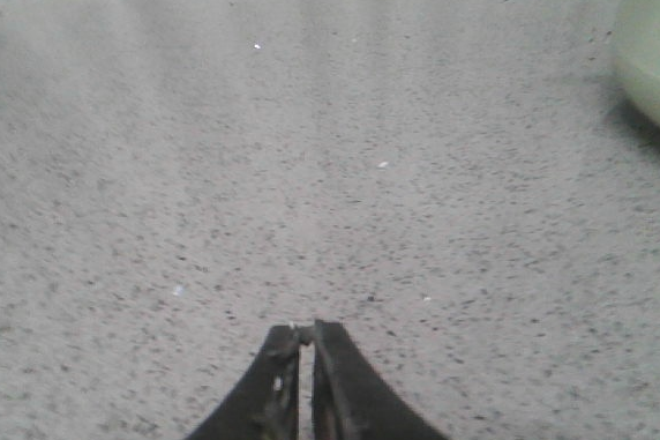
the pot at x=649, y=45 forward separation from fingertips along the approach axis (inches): 6.3
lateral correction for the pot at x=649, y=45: right
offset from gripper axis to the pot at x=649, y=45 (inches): 6.0 right, then 2.3 up
